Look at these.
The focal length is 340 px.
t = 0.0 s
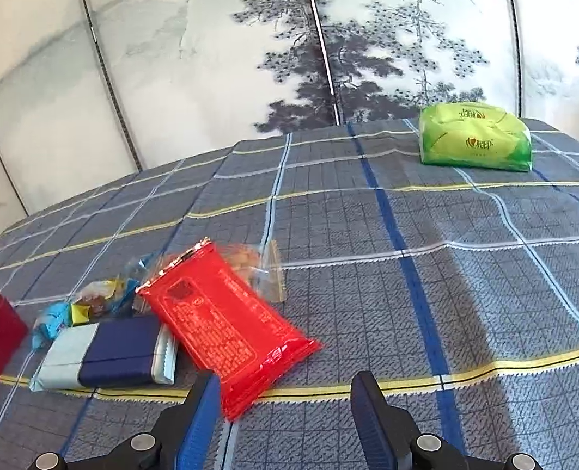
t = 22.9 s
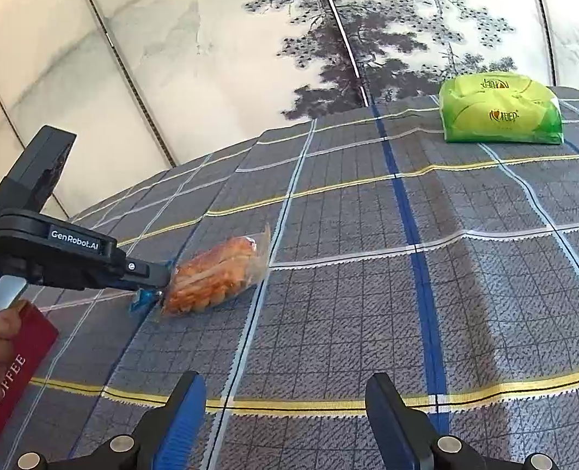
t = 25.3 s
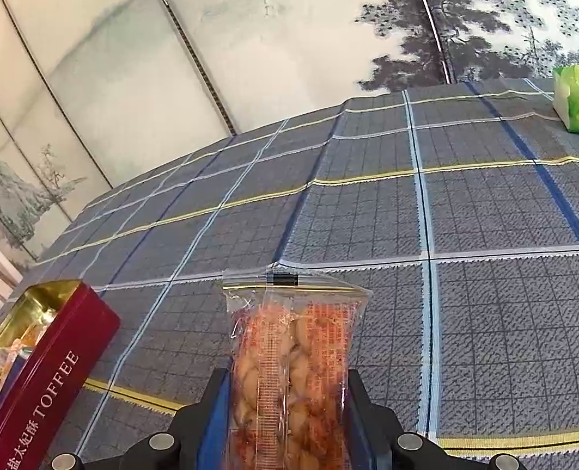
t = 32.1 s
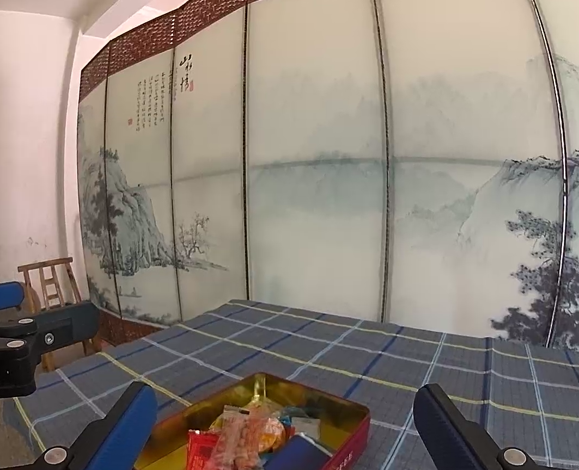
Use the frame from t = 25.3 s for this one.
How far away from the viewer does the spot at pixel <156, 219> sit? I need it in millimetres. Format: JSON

{"estimate_mm": 410}

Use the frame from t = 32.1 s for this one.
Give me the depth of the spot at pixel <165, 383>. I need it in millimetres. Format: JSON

{"estimate_mm": 469}

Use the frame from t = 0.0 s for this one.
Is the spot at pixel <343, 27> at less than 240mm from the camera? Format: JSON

{"estimate": false}

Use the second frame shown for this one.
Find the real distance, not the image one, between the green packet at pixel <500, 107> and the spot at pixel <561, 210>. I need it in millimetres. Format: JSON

{"estimate_mm": 138}

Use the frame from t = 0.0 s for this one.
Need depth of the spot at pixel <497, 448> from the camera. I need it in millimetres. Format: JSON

{"estimate_mm": 100}

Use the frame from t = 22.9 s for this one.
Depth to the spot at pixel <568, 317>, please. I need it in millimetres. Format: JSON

{"estimate_mm": 120}

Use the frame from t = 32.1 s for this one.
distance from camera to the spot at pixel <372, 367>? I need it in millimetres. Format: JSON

{"estimate_mm": 534}

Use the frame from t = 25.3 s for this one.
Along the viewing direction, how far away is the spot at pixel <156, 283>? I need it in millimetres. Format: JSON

{"estimate_mm": 277}

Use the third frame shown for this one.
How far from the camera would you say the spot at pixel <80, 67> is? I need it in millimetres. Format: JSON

{"estimate_mm": 710}

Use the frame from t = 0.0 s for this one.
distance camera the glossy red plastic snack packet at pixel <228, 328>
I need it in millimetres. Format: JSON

{"estimate_mm": 173}

